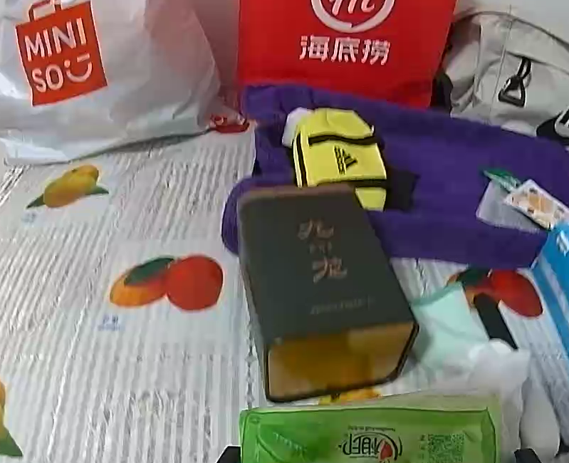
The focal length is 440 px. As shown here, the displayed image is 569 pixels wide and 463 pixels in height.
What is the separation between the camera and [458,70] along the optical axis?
1.595ft

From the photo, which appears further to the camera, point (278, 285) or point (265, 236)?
point (265, 236)

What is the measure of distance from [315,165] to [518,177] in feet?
0.830

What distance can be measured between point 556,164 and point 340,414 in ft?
1.512

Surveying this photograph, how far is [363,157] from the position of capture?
1.167ft

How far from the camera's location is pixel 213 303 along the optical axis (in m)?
0.292

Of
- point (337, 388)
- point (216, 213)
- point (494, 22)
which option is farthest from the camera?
point (494, 22)

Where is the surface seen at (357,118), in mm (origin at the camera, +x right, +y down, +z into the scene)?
(60, -102, 377)

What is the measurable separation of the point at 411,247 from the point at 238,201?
0.136 metres

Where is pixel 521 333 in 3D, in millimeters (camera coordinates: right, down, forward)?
(172, 69, 279)

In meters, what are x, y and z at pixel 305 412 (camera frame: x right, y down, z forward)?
(0.005, 0.046, 0.105)

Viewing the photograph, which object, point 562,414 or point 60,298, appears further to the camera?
point 60,298

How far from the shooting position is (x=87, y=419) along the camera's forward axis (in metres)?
0.224

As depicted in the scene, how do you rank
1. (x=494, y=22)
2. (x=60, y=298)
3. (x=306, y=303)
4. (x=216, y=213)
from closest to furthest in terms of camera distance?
1. (x=306, y=303)
2. (x=60, y=298)
3. (x=216, y=213)
4. (x=494, y=22)

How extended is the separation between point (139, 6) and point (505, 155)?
1.373 ft

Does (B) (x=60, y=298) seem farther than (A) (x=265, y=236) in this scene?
Yes

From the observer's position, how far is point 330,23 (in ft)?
1.426

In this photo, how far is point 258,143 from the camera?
367mm

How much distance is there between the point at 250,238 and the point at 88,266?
0.494 feet

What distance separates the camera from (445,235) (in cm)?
31.7

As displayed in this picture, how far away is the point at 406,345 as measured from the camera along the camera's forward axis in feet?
0.725

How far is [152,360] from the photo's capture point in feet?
0.844

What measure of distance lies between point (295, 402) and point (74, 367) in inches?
5.75
